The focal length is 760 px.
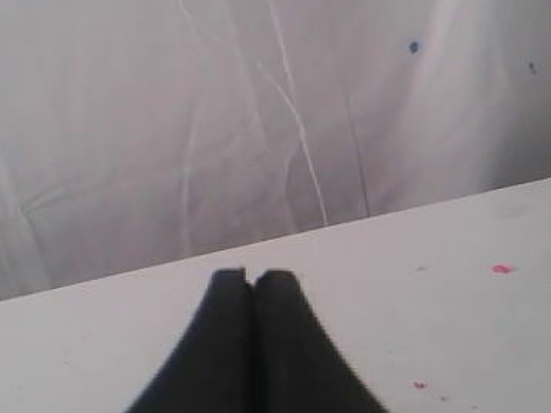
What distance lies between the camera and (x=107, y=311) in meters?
0.696

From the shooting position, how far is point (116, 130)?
81.1 centimetres

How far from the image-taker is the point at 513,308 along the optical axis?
1.889 ft

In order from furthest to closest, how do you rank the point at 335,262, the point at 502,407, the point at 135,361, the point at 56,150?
1. the point at 56,150
2. the point at 335,262
3. the point at 135,361
4. the point at 502,407

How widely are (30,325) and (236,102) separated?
0.307 metres

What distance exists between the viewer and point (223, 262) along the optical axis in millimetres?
749

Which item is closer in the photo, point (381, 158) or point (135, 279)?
point (135, 279)

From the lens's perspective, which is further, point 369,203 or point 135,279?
point 369,203

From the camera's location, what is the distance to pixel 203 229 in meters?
0.864

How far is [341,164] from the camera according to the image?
85.7cm

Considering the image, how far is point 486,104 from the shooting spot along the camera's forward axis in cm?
84.5

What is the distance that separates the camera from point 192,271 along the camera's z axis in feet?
2.432

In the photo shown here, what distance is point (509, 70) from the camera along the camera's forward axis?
32.73 inches

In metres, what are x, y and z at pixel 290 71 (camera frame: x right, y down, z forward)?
(0.016, -0.145, 0.813)

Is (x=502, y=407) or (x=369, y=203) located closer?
(x=502, y=407)

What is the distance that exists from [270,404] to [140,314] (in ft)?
1.995

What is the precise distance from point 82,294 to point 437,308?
339 mm

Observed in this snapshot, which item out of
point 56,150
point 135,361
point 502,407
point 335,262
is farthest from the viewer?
point 56,150

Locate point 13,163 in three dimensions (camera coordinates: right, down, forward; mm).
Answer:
(-282, -46, 810)

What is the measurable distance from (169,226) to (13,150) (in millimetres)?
188

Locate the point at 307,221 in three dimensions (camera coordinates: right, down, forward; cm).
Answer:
(3.6, 1.7, 87.7)

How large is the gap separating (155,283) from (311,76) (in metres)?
0.277

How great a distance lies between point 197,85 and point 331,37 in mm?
153
